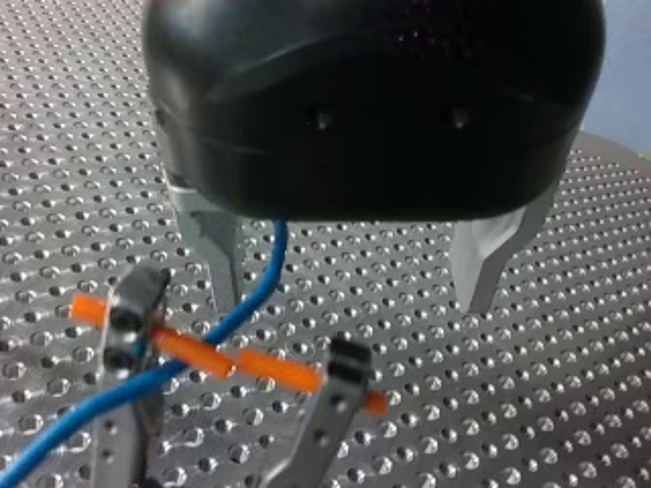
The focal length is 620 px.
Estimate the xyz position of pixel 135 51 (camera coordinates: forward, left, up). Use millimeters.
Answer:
(542, 167, 169)

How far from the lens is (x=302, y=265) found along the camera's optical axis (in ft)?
1.199

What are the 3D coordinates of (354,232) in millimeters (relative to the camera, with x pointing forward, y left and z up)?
(410, -19, 7)

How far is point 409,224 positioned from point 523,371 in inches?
5.28

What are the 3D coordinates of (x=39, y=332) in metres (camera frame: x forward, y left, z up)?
(0.273, 0.128, -0.040)

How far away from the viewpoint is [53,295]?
0.298m

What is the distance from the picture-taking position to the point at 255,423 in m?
0.271

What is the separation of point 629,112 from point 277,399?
796mm

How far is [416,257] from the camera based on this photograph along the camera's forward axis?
40.9 centimetres

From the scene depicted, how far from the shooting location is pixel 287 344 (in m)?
0.311

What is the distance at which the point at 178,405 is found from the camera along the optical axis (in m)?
0.265

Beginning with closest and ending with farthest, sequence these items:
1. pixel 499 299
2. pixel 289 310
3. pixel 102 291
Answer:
pixel 102 291, pixel 289 310, pixel 499 299

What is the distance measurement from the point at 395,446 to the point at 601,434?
0.121 metres

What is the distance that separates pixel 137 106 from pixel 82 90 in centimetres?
4.2

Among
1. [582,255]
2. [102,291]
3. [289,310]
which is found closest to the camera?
[102,291]

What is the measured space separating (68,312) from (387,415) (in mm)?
160

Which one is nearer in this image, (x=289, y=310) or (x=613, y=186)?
(x=289, y=310)

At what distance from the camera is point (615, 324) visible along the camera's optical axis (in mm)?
413

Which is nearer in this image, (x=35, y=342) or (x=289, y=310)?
(x=35, y=342)

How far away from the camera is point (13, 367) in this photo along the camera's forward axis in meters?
0.256

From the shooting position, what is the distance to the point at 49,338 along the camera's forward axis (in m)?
0.273

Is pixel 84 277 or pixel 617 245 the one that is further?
pixel 617 245

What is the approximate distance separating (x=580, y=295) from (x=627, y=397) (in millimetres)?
89
